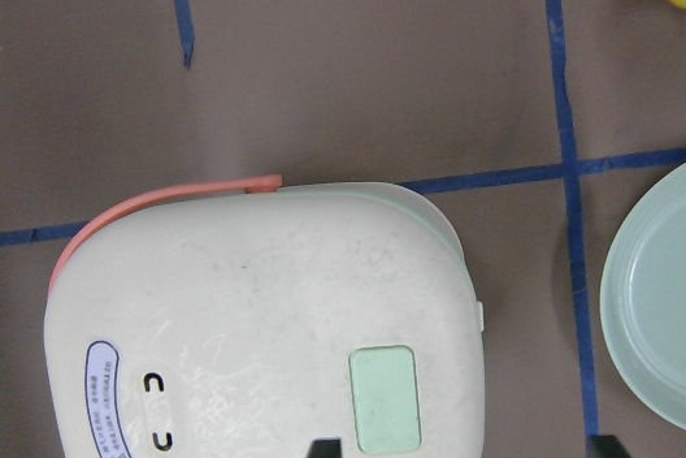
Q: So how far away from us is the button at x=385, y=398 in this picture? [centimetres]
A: Around 24.1 centimetres
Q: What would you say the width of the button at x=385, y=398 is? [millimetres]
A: Around 26 millimetres
